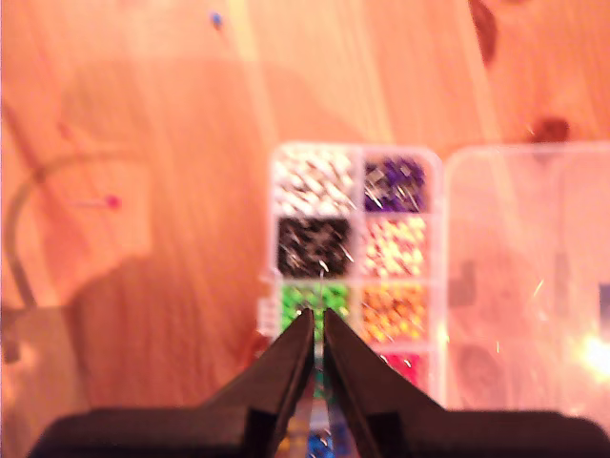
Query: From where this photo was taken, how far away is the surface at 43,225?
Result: 6.2 in
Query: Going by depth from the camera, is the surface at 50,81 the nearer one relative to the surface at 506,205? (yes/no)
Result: Yes
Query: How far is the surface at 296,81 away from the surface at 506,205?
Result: 4.1 in
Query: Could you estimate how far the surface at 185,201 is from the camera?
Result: 6.5 in
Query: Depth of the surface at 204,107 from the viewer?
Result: 6.6 in
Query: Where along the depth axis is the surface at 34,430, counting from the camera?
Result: 6.1 in
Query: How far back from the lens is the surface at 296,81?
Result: 6.8 in
